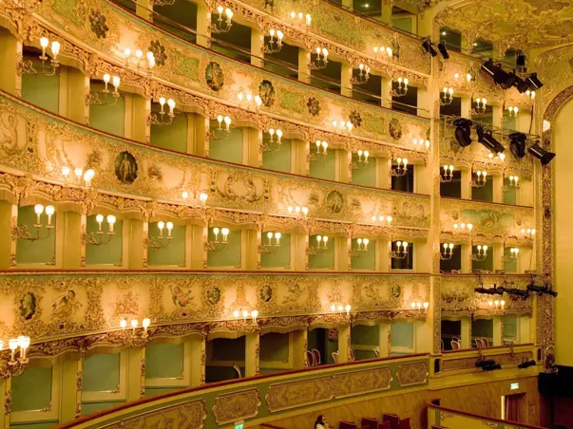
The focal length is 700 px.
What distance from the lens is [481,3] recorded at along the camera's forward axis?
22320mm

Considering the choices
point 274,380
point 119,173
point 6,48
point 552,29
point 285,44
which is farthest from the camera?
point 552,29

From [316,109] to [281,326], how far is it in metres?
6.01

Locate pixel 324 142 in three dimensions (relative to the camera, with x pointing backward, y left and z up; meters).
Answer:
(-18.60, -1.01, 1.91)

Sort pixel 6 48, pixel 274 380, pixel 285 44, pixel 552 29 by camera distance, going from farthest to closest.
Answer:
pixel 552 29
pixel 285 44
pixel 274 380
pixel 6 48

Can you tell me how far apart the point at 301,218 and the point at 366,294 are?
10.9 feet

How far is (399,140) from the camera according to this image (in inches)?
847

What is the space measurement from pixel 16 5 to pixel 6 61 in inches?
34.3

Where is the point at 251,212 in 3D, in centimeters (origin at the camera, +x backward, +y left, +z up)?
(-1685, 85, 6)

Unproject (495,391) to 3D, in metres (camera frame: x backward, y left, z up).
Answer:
(-23.08, -6.93, -5.87)

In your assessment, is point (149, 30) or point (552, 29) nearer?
point (149, 30)

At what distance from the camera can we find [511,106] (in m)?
25.3

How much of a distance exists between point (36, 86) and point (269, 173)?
627 centimetres

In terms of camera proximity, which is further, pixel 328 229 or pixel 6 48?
pixel 328 229

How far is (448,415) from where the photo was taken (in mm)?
19589

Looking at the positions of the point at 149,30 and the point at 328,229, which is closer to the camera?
the point at 149,30

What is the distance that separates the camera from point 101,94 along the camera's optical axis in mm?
14694

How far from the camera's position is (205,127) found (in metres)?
16.3

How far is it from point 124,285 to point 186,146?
4602mm

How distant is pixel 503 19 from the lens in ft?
77.2

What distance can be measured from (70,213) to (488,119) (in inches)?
748

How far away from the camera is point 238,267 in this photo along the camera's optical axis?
17437 millimetres

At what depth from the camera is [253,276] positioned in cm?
1649
